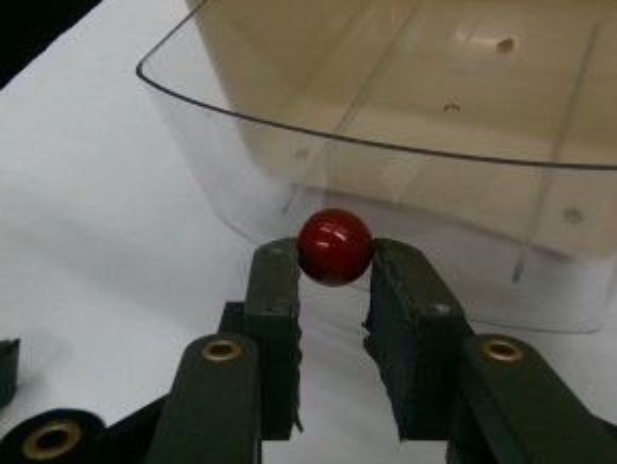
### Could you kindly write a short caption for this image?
A robotic gripper holds a small glossy ball in front of a transparent plastic bin.

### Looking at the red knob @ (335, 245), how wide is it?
1.6 cm

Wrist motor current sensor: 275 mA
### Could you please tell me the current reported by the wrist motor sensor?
275 mA

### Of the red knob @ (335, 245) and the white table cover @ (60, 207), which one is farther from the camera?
the white table cover

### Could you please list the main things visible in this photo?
The photo shows a dark gripper, a shiny red ball, a clear plastic container and a white surface.

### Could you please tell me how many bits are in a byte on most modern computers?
Eight bits

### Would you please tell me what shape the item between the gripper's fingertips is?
It is round, like a sphere.

